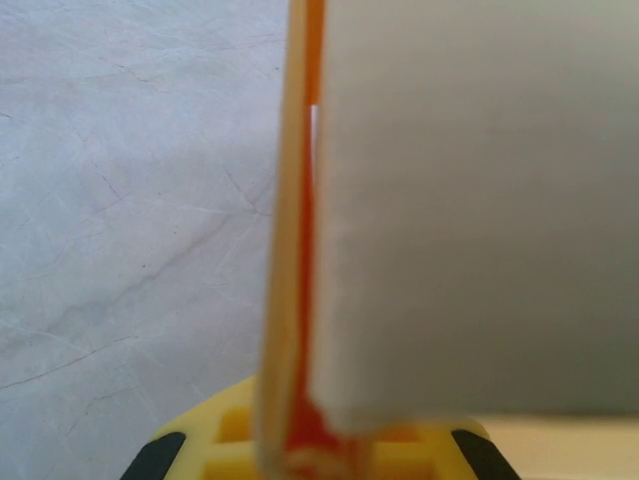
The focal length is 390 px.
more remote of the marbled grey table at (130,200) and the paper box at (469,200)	the marbled grey table
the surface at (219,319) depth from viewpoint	12.5 cm
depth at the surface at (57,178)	15.8 cm
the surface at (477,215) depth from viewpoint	8.3 cm
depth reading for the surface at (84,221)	14.6 cm
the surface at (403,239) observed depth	8.1 cm
